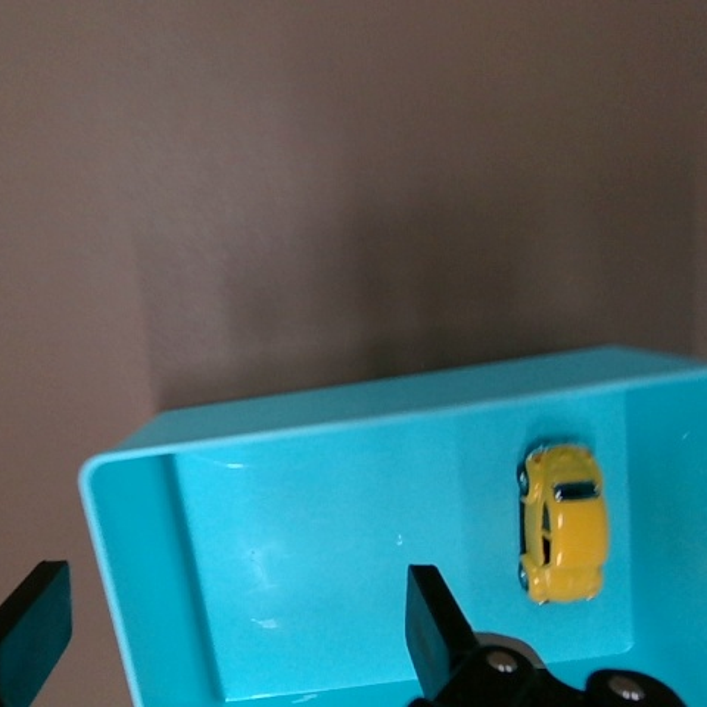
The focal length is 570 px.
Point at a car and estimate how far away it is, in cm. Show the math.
Position in the image: (564, 519)
Edge pixels: (562, 444), (564, 601)
Apparent size = sqrt((564 - 562)^2 + (601 - 444)^2) = 157 px
True size: about 9.7 cm
Depth = focal length * true size / apparent size = 570 * 9.7 / 157 = 35.2 cm
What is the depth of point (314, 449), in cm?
36.8
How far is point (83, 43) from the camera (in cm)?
32.5
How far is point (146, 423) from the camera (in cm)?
34.6
